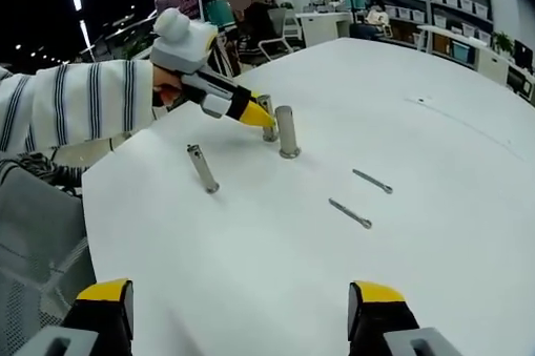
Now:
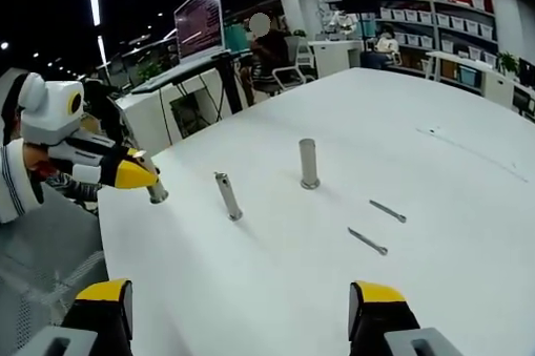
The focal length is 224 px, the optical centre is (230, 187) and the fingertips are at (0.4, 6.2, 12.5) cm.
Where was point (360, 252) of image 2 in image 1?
[342, 225]
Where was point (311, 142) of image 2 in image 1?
[288, 109]
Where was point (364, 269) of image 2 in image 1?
[347, 244]
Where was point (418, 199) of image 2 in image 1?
[405, 170]
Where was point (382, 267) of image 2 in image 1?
[366, 242]
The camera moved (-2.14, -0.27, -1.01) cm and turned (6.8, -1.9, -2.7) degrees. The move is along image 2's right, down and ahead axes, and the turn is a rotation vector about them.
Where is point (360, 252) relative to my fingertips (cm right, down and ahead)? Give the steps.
Match in image 1: (342, 225)
Lens distortion: too large to triangulate
Depth ≈ 18.8 cm
Right of the camera ≈ 12.8 cm
Down from the camera ≈ 6.4 cm
Offset = (right, down, depth) - fingertips = (12.8, 6.4, 18.8) - (0.4, 6.2, 12.5) = (12.4, 0.2, 6.3) cm
Would closing now pinch that exact spot? no
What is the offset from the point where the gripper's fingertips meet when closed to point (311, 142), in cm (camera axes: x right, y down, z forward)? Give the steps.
Match in image 1: (288, 109)
Lens distortion: too large to triangulate
Depth ≈ 25.3 cm
Right of the camera ≈ 9.7 cm
Down from the camera ≈ -5.4 cm
Offset = (right, down, depth) - fingertips = (9.7, -5.4, 25.3) - (0.4, 6.2, 12.5) = (9.3, -11.6, 12.8) cm
Would closing now pinch that exact spot? no
